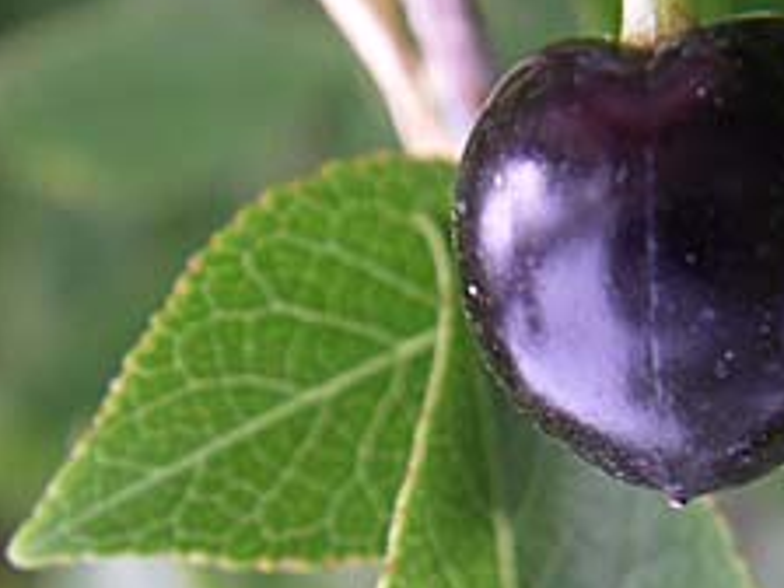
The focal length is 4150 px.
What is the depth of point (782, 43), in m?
0.088
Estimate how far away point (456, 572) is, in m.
0.101
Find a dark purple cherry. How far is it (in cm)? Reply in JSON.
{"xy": [687, 246], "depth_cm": 8.6}
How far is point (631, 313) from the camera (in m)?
0.087
